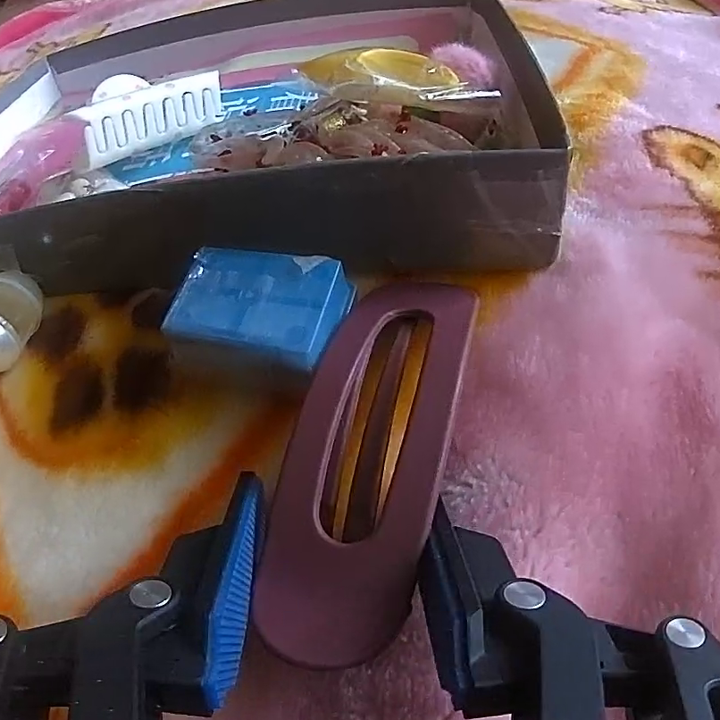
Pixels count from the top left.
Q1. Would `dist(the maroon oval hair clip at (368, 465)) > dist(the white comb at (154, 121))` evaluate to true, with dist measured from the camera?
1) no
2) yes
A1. 1

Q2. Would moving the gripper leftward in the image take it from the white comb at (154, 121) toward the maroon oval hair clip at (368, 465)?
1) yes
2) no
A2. 2

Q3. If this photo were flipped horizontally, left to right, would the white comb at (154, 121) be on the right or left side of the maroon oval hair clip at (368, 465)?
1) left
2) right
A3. 2

